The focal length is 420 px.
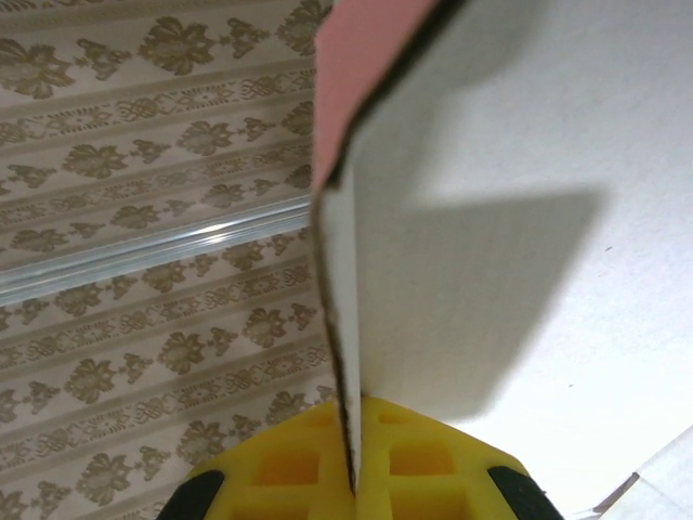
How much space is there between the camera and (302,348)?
0.692 metres

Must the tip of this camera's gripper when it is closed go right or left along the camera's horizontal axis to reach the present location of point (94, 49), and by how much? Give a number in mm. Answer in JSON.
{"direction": "left", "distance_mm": 237}

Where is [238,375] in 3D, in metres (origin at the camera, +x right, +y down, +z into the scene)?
(-0.175, 0.182, 0.666)

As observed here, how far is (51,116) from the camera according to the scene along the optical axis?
436 mm

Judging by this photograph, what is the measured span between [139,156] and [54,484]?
470 mm

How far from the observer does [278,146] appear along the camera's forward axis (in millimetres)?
610

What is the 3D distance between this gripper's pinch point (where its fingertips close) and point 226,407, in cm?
61.5

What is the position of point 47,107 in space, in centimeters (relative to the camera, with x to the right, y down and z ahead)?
(-30.8, -15.4, 42.5)

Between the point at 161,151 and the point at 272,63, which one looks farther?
the point at 161,151

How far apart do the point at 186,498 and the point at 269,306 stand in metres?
0.668

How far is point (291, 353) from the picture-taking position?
0.687m

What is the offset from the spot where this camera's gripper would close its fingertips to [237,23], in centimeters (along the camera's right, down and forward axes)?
(-11.1, -26.7, 31.8)

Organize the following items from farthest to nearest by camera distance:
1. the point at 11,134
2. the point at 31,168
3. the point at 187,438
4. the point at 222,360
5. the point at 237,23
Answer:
the point at 222,360
the point at 187,438
the point at 31,168
the point at 11,134
the point at 237,23

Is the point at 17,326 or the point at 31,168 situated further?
the point at 17,326

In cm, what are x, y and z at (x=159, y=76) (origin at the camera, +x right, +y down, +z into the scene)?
(-19.8, -19.1, 43.6)

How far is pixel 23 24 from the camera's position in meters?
0.348

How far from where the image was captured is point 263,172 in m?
0.656

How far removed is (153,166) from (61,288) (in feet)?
0.975

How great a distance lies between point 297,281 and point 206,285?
0.502ft

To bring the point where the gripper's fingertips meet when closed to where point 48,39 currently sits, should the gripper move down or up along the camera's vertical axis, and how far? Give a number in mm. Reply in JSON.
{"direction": "up", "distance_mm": 227}

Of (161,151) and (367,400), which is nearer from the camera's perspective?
(367,400)

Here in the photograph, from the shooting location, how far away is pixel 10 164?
18.61 inches

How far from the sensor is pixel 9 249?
60.7 cm

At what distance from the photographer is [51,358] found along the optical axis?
643mm

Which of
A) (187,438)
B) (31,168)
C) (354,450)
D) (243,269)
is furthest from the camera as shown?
(243,269)

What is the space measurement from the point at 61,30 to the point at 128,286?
16.94 inches

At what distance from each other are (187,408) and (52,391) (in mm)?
202
